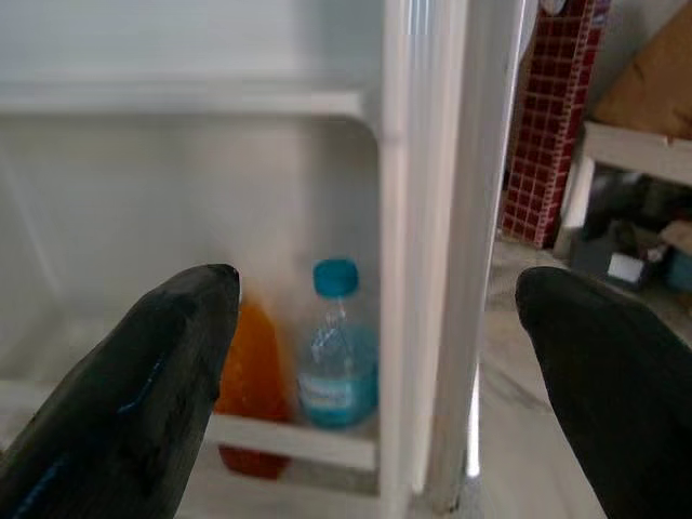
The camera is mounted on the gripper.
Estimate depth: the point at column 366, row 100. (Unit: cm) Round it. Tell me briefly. Depth: 20 cm.
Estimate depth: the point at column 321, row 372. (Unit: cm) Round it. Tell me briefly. Depth: 28 cm.
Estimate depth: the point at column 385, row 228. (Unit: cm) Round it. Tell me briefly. Depth: 20 cm.
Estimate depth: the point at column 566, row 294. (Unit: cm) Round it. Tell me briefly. Depth: 8 cm.
